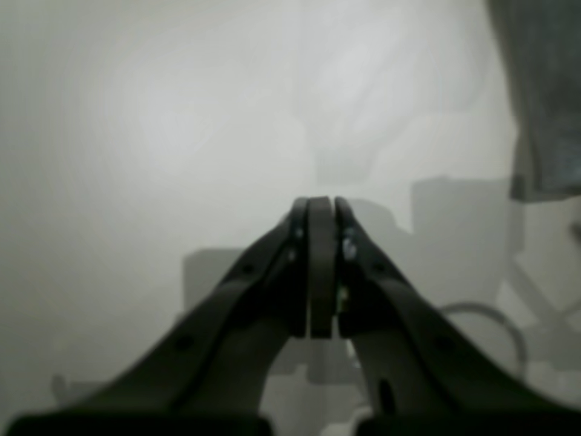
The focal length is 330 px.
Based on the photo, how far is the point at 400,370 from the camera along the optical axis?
0.214 feet

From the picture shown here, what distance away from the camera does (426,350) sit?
0.058m

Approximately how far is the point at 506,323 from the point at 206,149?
5.88 inches

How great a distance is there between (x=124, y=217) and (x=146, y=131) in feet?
0.124

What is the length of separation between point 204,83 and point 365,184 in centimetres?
7.5

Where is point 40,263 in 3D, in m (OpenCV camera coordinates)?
(-0.110, 0.020, 0.153)

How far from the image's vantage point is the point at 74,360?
16.2 cm

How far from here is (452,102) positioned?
12.3 centimetres

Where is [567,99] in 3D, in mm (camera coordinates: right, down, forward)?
(106, -45, 117)

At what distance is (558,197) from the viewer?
4.95 inches

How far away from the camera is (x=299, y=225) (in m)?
0.102

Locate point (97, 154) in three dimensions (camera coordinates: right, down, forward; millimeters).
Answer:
(-79, -26, 142)

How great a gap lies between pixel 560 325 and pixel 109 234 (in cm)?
20.2

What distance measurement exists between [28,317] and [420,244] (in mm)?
180

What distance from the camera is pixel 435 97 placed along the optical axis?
124 millimetres

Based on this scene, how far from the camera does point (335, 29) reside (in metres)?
0.123

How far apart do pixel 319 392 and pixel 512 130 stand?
14.2 cm

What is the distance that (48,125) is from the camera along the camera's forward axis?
0.140 m
